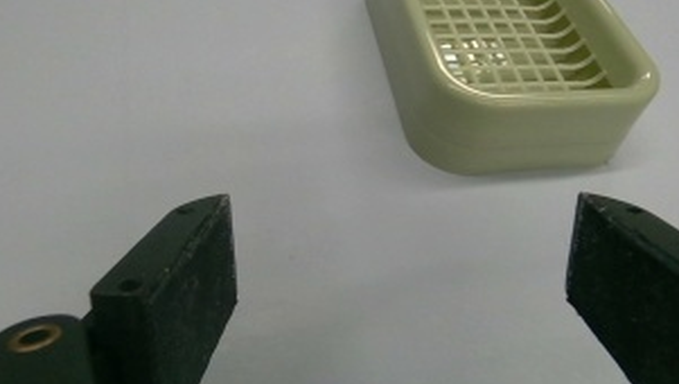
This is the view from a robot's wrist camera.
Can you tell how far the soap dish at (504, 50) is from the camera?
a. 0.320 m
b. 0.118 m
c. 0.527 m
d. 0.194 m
d. 0.194 m
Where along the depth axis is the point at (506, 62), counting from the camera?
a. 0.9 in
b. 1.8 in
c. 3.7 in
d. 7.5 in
d. 7.5 in
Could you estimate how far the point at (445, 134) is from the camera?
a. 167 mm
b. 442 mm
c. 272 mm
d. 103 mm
a. 167 mm
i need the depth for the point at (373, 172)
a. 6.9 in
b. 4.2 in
a. 6.9 in
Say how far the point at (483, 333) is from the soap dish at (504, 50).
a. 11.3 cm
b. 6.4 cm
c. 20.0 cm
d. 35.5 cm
a. 11.3 cm
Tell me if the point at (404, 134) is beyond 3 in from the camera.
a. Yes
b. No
a. Yes
